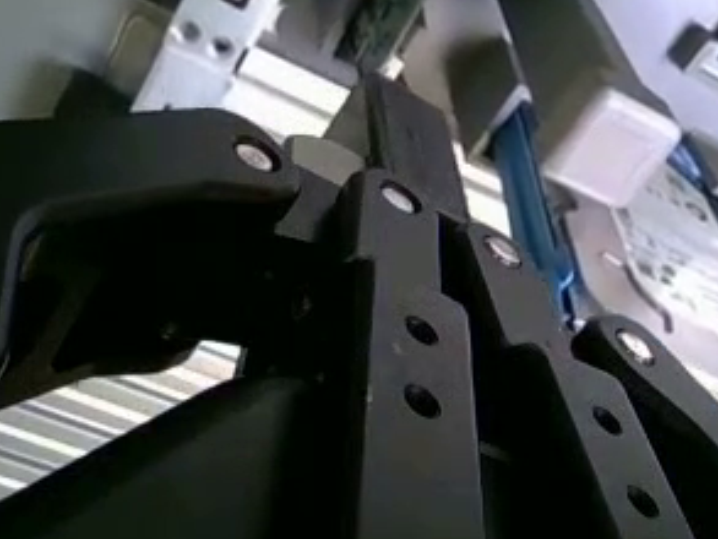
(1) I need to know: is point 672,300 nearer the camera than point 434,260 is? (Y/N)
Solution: N.
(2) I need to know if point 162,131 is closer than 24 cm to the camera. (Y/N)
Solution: Y.
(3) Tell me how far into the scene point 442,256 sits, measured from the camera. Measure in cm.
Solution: Point 442,256 sits about 12.5 cm away.
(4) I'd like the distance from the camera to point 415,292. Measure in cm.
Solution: I'd say 9.9 cm.
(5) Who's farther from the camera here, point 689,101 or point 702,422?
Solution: The farther one is point 689,101.
